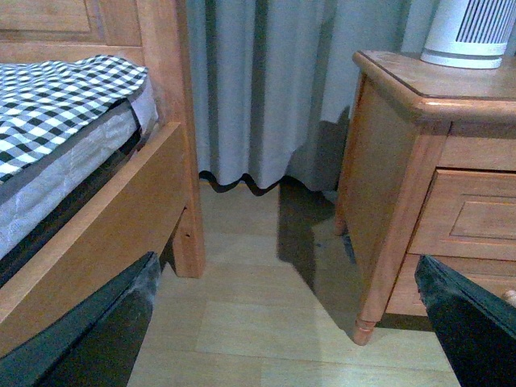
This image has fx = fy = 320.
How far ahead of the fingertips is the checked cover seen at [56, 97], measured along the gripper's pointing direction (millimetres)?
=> ~271 mm.
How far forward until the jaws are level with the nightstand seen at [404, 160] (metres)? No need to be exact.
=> ~0.32 m.
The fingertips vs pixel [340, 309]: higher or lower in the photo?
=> Higher.
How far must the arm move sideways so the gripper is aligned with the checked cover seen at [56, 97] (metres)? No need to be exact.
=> Left by 0.22 m.
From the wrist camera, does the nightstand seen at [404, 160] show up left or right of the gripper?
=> Right.
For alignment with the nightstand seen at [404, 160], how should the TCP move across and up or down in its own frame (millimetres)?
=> Right by 189 mm and down by 103 mm.
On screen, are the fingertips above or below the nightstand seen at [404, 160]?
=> Below.
